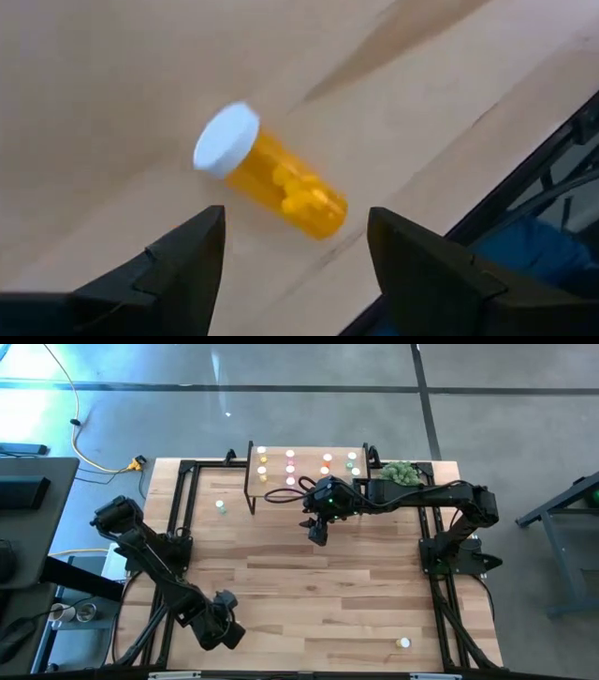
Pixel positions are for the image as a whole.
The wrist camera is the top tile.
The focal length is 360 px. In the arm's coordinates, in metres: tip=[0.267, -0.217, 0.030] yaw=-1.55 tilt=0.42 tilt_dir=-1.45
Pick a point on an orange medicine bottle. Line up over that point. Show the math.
Orange medicine bottle: pixel (280, 185)
Spot straight below the gripper: (268, 193)
Error right in the image ≈ 0.005 m
Error up in the image ≈ 0.002 m
Image right, in the arm's axes = (cos(yaw), sin(yaw)) = (cos(-1.55), sin(-1.55)) = (0.021, -1.000)
Image up, in the arm's axes = (-sin(yaw), cos(yaw)) = (1.000, 0.021)
Move = error right * image right + error up * image up = 0.005 * (0.021, -1.000) + 0.002 * (1.000, 0.021) = (0.002, -0.005) m
Target = tip + move = (0.267, -0.217) + (0.002, -0.005) = (0.269, -0.222) m
Distance to move = sqrt(0.002^2 + (-0.005)^2) = 0.005 m
Lined up before the move (within 0.02 m)? 0.005 < 0.02, so yes
